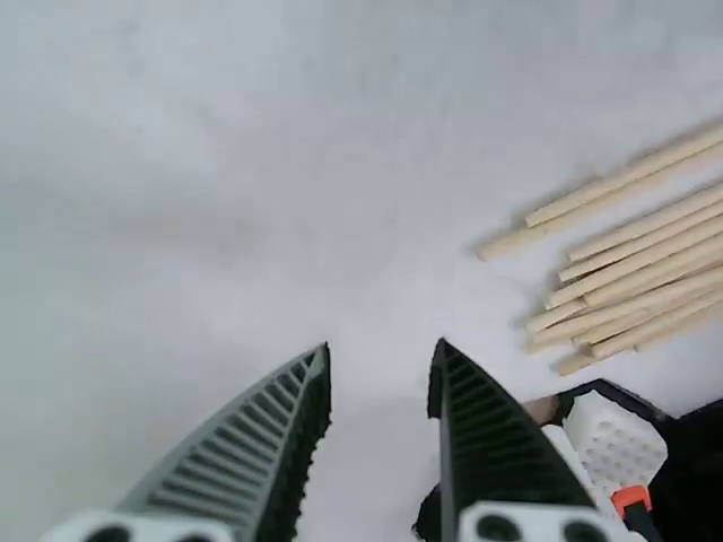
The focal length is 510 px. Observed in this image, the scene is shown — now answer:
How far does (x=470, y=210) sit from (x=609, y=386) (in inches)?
5.25

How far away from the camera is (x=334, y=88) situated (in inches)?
5.82

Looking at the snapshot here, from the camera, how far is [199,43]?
0.447 feet

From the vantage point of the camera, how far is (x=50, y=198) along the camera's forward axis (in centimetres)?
15.7

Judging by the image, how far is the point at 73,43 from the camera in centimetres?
13.2

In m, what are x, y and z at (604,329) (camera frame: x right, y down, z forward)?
(0.113, 0.029, 0.229)

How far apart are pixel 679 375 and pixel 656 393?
0.048 ft

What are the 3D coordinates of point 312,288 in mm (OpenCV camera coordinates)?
(-14, 9, 190)

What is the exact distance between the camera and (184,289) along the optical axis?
0.18m

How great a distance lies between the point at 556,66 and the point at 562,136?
0.077 feet

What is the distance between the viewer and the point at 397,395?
23.5cm

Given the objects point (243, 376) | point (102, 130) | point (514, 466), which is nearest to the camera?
point (514, 466)

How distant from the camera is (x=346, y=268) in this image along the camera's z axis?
0.613ft

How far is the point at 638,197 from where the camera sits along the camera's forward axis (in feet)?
0.61

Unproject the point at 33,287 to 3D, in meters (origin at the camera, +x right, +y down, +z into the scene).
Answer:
(-0.107, 0.008, 0.175)

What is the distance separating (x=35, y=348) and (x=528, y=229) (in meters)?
0.18

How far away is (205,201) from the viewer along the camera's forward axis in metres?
0.16

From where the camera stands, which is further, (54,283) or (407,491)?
(407,491)

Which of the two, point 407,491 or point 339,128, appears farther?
point 407,491

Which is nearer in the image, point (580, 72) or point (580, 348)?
point (580, 72)

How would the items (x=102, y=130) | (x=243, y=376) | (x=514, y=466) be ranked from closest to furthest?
1. (x=514, y=466)
2. (x=102, y=130)
3. (x=243, y=376)

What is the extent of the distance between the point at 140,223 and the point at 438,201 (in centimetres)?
9.8

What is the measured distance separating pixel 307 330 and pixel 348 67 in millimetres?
101
